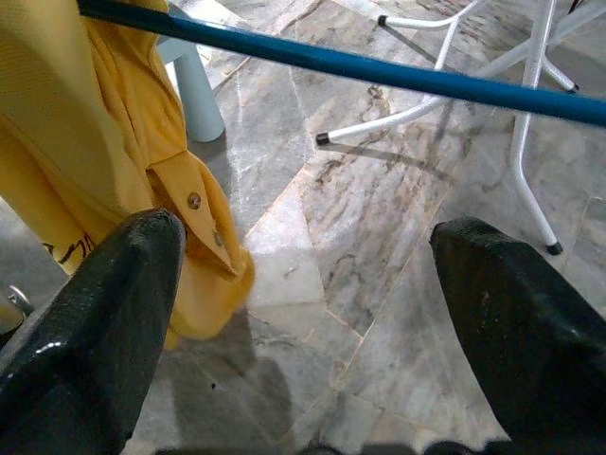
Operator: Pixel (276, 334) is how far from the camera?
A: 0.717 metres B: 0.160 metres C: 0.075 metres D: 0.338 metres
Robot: A
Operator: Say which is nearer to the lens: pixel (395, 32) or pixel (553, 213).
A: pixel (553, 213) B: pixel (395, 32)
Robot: A
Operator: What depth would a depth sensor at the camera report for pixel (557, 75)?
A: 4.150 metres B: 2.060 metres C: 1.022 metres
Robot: C
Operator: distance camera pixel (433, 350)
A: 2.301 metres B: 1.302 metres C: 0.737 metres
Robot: C
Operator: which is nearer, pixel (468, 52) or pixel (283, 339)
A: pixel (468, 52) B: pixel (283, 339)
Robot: B
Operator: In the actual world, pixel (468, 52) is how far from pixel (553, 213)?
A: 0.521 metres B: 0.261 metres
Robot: A
